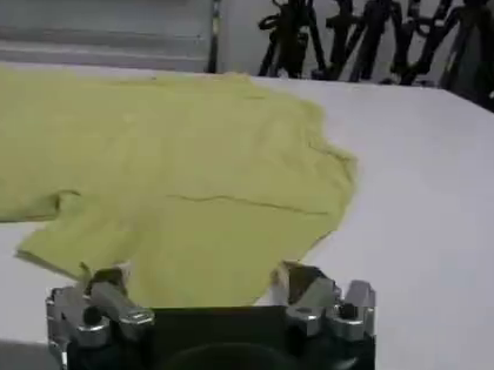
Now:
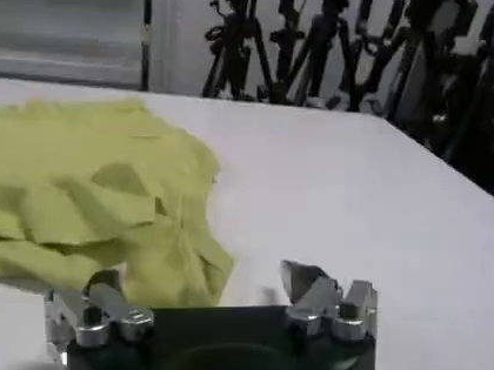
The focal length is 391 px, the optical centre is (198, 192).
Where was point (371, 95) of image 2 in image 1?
[422, 76]
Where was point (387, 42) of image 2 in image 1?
[439, 23]
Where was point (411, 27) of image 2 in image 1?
[466, 6]
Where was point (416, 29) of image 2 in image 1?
[472, 8]
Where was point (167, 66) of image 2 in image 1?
[220, 56]
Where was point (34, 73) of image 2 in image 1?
[109, 66]
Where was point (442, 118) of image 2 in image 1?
out of view
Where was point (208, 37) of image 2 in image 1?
[262, 26]
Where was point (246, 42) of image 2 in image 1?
[303, 29]
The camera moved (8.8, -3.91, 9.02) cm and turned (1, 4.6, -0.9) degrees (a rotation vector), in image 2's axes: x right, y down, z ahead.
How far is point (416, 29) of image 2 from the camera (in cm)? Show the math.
In image 1: (472, 8)
Lens distortion: small
With the camera's turn undone = (472, 8) rotated by (-1, -4.6, 0.9) degrees = (428, 29)
Parallax in x = 428 − 416 = 12 px
Pixels from centre = 428 − 198 = 230 px
Depth = (focal length × move right − pixels from centre × move ahead) / parallax = (391 × 8.8 − 230 × 9.02) / 12 = (3440.8 − 2074.6) / 12 = 1366.2 / 12 = 113.9 cm
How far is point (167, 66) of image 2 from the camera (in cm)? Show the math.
In image 1: (220, 56)
Lens distortion: small
With the camera's turn undone = (220, 56) rotated by (-1, -4.6, 0.9) degrees = (191, 64)
Parallax in x = 191 − 167 = 24 px
Pixels from centre = 191 − 198 = -7 px
Depth = (focal length × move right − pixels from centre × move ahead) / parallax = (391 × 8.8 − (-7) × 9.02) / 24 = (3440.8 − (-63.14)) / 24 = 3503.94 / 24 = 146.0 cm
